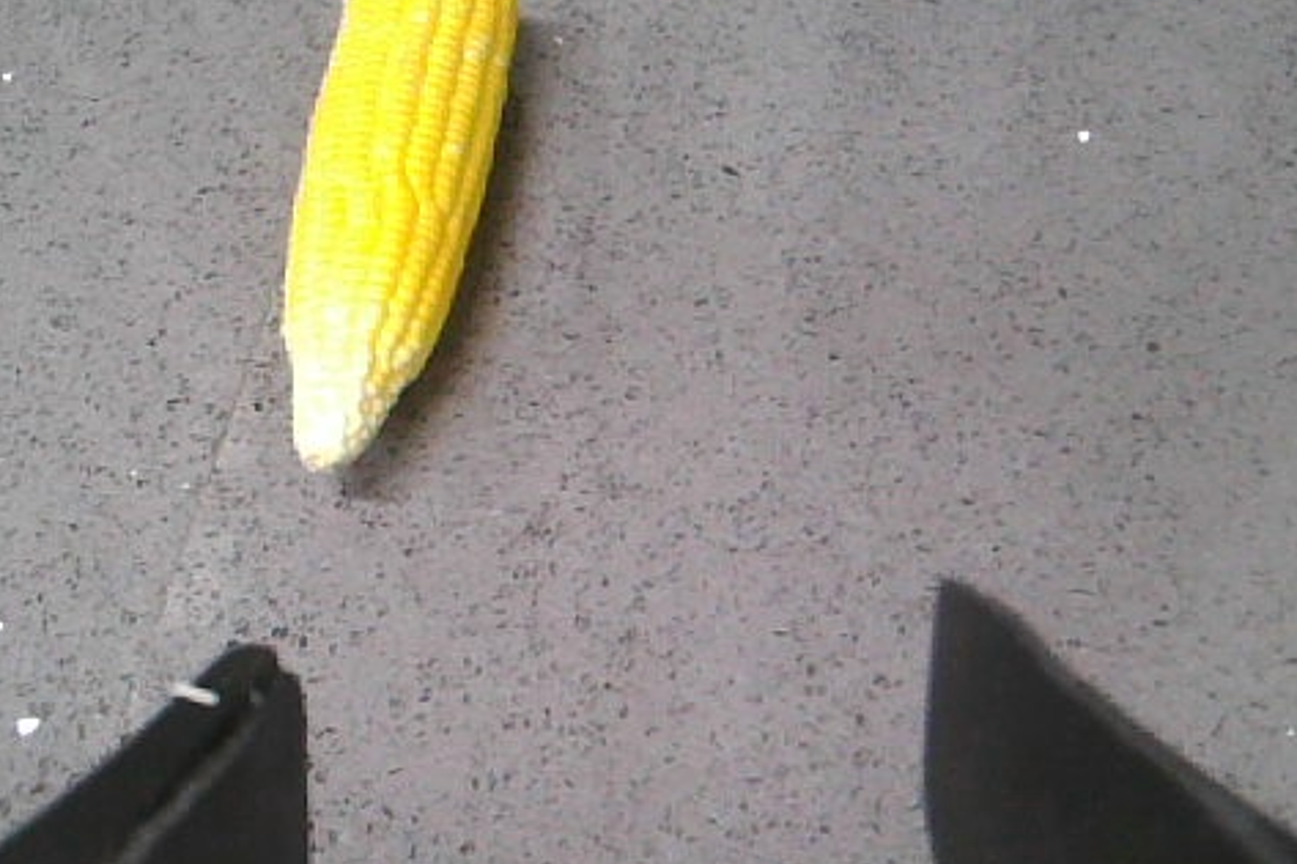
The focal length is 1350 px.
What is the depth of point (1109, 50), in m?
0.429
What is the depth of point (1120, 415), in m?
0.342
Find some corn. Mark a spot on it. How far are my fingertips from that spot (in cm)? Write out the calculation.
Where the fingertips would meet: pixel (632, 733), depth ≈ 11.7 cm
Corn: pixel (401, 135), depth ≈ 34.9 cm
Ahead = object depth - fingertip depth = 34.9 - 11.7 = 23.2 cm
Right of the fingertips ≈ -5.4 cm
Down from the fingertips ≈ -9.1 cm
Straight-line distance = √(ahead² + right² + down²) = √(23.2² + (-5.4)² + (-9.1)²) = 25.5 cm
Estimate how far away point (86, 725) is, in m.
0.297
